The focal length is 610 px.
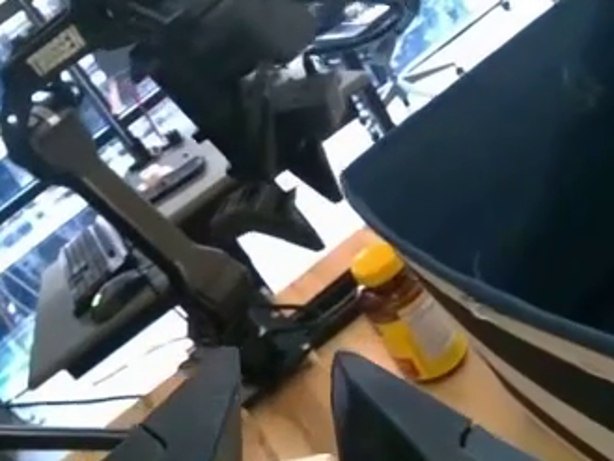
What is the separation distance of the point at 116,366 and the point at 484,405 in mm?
655

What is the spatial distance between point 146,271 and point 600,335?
91.7 cm

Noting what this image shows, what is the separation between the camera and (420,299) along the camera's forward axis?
1.849 ft

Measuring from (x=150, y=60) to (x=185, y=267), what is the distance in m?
0.258

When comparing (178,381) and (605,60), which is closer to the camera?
(605,60)

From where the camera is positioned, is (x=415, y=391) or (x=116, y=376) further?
(x=116, y=376)

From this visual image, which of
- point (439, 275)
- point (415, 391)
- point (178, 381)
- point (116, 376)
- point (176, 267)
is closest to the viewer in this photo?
point (415, 391)

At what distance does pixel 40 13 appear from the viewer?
11.053ft

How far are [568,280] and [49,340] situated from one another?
90.1 cm

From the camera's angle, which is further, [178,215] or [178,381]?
[178,215]

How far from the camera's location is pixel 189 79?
1.521ft

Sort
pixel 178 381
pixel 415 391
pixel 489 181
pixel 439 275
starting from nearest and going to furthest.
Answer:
pixel 415 391 < pixel 439 275 < pixel 489 181 < pixel 178 381

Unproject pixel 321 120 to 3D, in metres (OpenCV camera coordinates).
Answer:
(0.010, -0.085, 0.482)

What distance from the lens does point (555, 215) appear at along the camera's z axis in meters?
0.488

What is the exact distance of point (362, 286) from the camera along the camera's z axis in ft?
1.894

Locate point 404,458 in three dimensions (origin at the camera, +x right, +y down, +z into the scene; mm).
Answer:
(11, 27, 72)

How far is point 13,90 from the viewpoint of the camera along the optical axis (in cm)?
56.0

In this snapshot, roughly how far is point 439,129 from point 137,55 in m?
0.237

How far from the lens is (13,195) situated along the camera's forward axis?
137.37 inches

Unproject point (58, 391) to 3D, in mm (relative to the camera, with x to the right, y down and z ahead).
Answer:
(-433, 280, 1002)

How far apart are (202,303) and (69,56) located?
283mm

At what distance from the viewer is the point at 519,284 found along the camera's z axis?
488 mm

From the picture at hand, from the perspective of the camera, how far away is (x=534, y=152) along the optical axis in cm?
47.4
